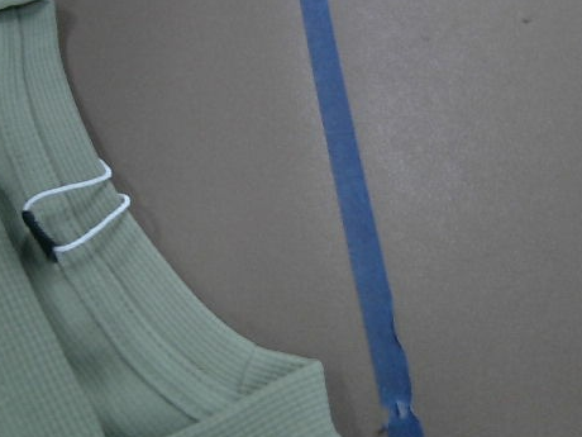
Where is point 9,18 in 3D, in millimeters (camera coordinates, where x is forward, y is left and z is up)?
(212, 105, 75)

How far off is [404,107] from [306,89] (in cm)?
3.4

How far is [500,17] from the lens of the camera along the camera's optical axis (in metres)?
0.219

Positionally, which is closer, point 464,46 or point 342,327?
point 342,327

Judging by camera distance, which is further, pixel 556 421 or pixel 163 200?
pixel 163 200

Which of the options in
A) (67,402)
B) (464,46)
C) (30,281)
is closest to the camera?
(67,402)

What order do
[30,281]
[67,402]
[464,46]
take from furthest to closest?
[464,46], [30,281], [67,402]

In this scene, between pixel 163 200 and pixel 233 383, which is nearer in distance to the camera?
pixel 233 383

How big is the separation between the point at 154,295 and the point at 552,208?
0.417 feet

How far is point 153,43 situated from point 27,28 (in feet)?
0.159

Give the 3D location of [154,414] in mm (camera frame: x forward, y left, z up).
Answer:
(163, 38, -55)

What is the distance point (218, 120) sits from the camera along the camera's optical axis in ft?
0.656

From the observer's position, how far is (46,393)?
15.5 centimetres

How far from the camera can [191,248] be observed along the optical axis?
0.599 feet

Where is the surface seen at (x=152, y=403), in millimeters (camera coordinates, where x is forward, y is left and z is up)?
(164, 39, -52)

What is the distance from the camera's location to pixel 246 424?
0.519ft

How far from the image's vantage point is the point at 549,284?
0.595 ft

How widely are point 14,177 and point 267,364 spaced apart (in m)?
0.103

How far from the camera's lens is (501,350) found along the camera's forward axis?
6.83 inches

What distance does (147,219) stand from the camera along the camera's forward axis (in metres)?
0.186

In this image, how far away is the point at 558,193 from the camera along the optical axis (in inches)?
7.60

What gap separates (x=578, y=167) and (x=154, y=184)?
138 millimetres

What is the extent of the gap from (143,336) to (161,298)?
0.012 m
